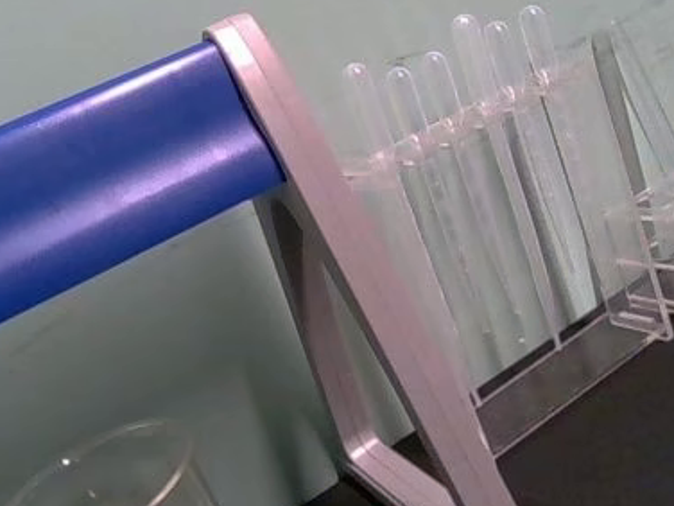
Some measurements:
Tell me the distance from the viewpoint to pixel <129, 347>. [meters] Reply in plain English.
The depth of pixel <129, 347> is 0.428 meters.
Would pixel <646, 137> be farther from the viewpoint than pixel <119, 492>?
Yes.
Give the range difference of pixel <142, 296> relative to pixel <319, 200>. [meters] Reply in plain English.
From the camera, pixel <142, 296> is more distant than pixel <319, 200> by 0.136 meters.
I want the one farther from the camera, pixel <266, 90> or pixel <128, 2>. Reply in plain English.
Of the two, pixel <266, 90> and pixel <128, 2>, the farther is pixel <128, 2>.
